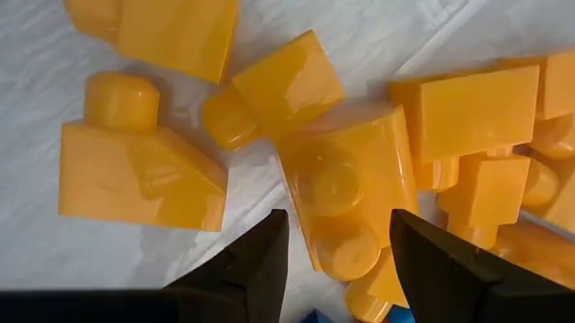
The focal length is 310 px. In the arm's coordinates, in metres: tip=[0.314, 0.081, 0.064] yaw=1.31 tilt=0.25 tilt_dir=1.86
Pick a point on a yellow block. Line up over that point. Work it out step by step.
Yellow block: pixel (344, 184)
Going straight down, the gripper lands at: (329, 218)
Error right in the image ≈ 0.005 m
Error up in the image ≈ 0.013 m
Image right, in the arm's axes = (cos(yaw), sin(yaw)) = (cos(1.31), sin(1.31)) = (0.258, 0.966)
Image up, in the arm's axes = (-sin(yaw), cos(yaw)) = (-0.966, 0.258)
Move = error right · image right + error up · image up = 0.005 · (0.258, 0.966) + 0.013 · (-0.966, 0.258) = (-0.011, 0.008) m
New position = tip + move = (0.314, 0.081) + (-0.011, 0.008) = (0.303, 0.089) m
Length of the move = √((-0.011)² + 0.008²) = 0.014 m
Already lined up (within 0.02 m)? 0.014 < 0.02, so yes
